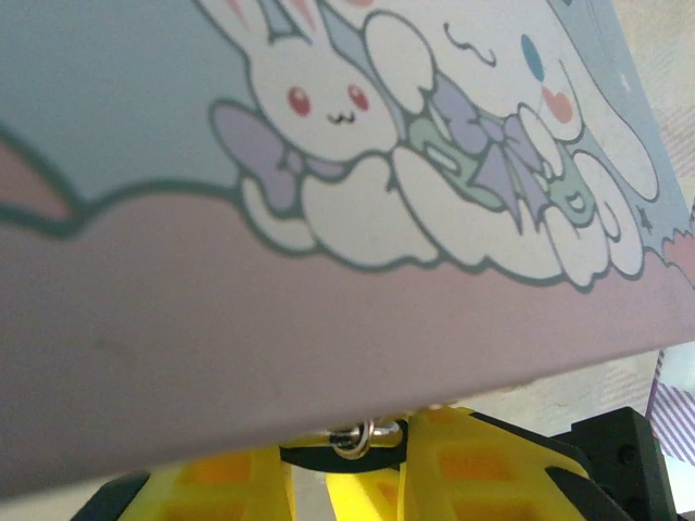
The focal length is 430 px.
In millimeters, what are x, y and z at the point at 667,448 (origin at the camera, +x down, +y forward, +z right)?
(240, 541, 418)

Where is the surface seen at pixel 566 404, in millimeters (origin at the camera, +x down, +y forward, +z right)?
(118, 349, 186)

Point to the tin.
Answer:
(130, 98)

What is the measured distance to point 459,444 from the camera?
2.86 inches

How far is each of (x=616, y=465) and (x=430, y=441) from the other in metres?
0.099

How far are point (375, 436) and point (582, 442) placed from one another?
0.103 meters

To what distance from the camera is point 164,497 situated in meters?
0.060

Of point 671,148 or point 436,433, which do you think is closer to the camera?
point 436,433

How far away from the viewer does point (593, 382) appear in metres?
0.377

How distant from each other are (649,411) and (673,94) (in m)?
0.406

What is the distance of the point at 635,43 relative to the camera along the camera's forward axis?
1.029 ft

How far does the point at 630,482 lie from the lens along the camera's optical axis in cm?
12.8

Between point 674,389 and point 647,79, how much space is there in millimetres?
406

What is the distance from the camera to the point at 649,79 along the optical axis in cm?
34.0

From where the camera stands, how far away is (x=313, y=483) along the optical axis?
0.641ft

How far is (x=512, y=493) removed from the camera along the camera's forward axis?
6.3 centimetres
